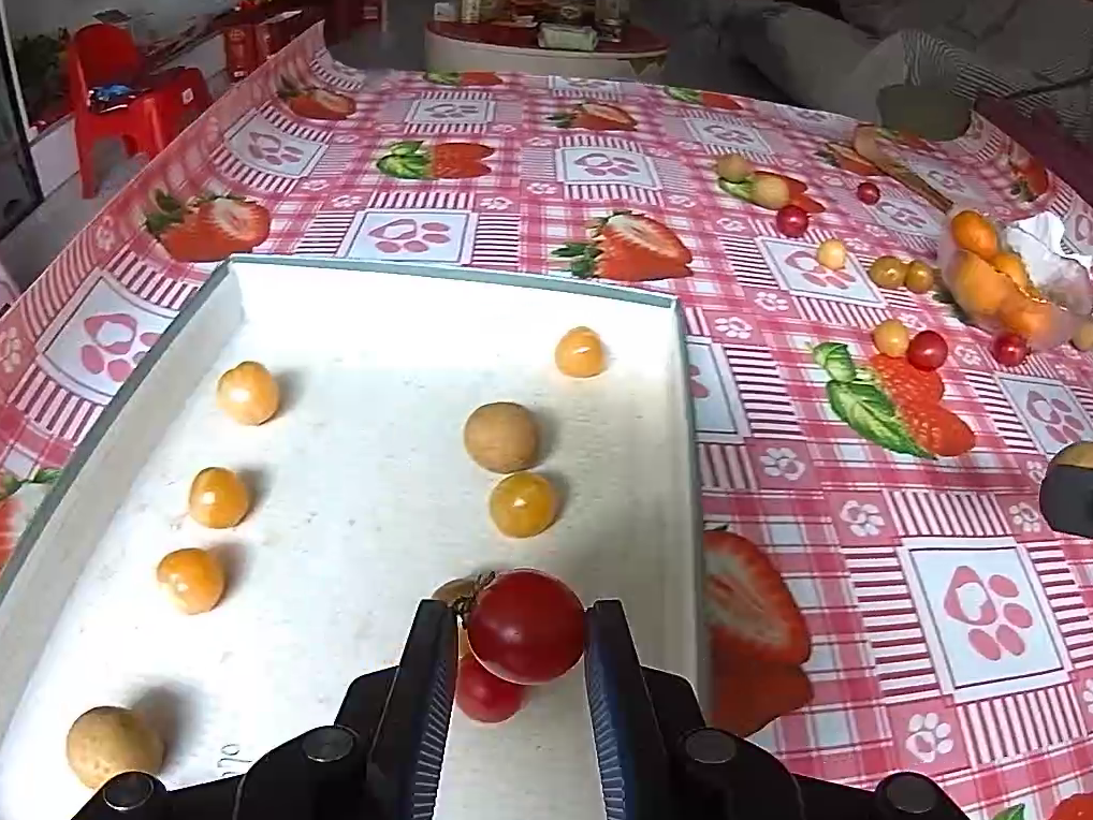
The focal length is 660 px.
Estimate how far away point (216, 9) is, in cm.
250.8
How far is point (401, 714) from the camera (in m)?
0.08
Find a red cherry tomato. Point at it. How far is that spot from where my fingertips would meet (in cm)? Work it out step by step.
Where the fingertips would meet: pixel (519, 622), depth ≈ 13.1 cm
Red cherry tomato: pixel (523, 624), depth ≈ 11.5 cm
Forward = object depth − fingertip depth = 11.5 − 13.1 = -1.6 cm
Right of the fingertips ≈ 0.1 cm
Down from the fingertips ≈ -0.4 cm
Total distance = √(forward² + right² + down²) = √((-1.6)² + 0.1² + (-0.4)²) = 1.7 cm
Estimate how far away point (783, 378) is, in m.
0.30
